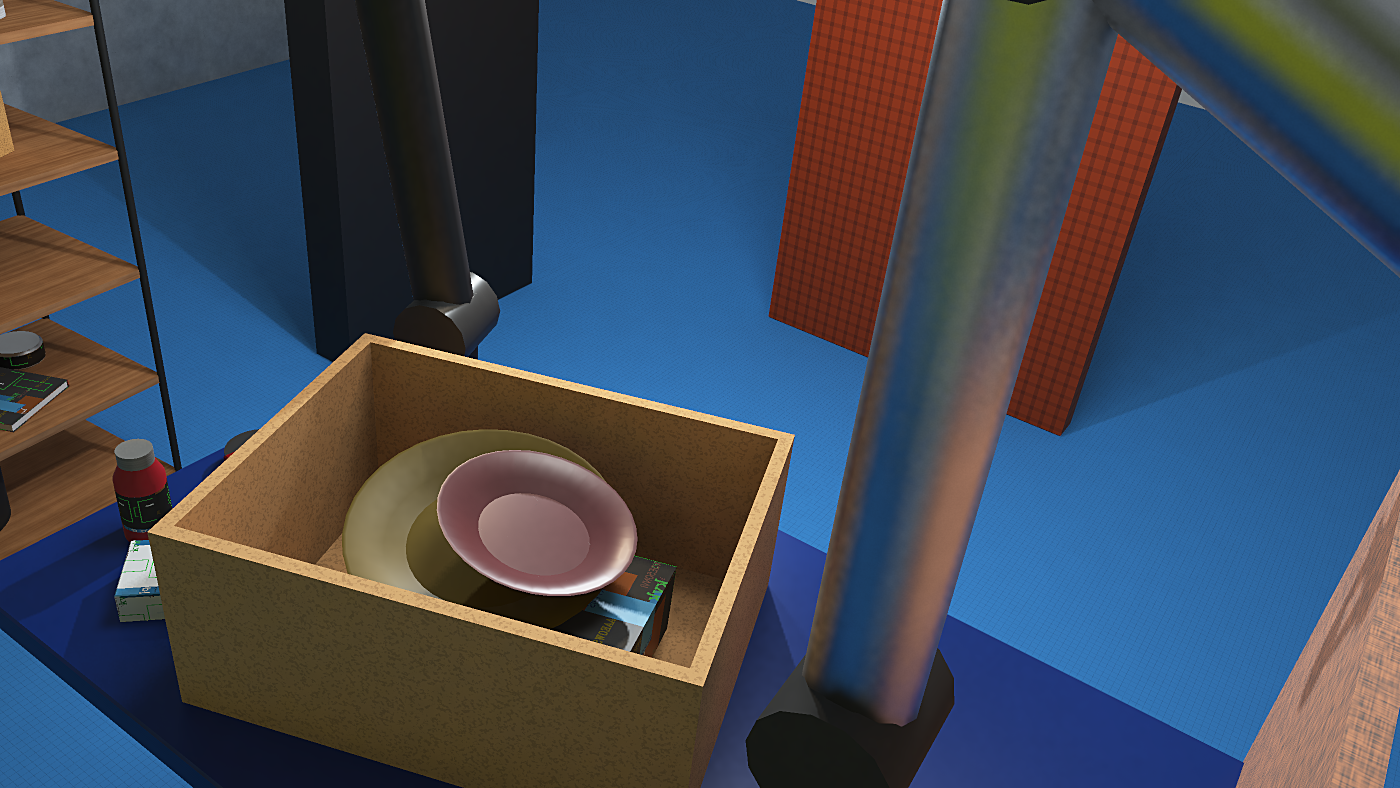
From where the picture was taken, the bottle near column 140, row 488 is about 39 inches away.
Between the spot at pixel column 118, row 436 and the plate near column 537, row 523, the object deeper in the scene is the spot at pixel column 118, row 436.
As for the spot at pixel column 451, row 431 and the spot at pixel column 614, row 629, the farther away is the spot at pixel column 451, row 431.
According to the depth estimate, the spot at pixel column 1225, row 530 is 92 inches from the camera.
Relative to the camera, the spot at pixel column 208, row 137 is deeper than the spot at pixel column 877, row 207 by 35 inches.
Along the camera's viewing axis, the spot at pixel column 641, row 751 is 31 inches out.
